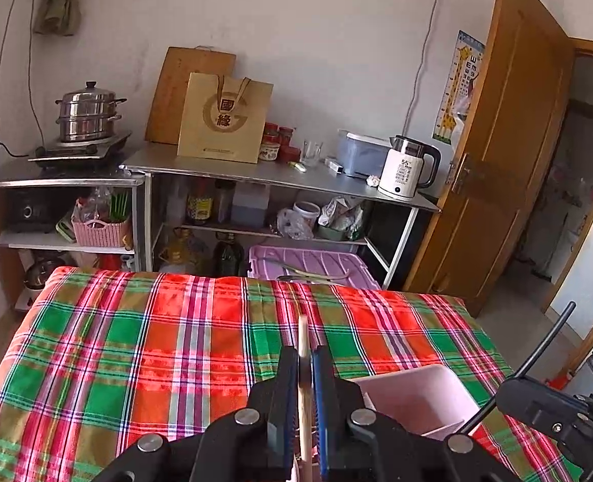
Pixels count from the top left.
**From this vantage point, how far off is the soft plaid cloth at (133,350) (cm)? Roughly is fine.**
32

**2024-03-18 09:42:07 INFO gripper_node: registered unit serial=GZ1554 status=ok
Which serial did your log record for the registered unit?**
The log recorded the serial GZ1554.

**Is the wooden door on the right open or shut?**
The wooden door is open.

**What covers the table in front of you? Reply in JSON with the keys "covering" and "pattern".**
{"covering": "tablecloth", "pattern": "plaid"}

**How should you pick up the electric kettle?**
Grip it by its black handle and keep it upright, in case there is hot water inside.

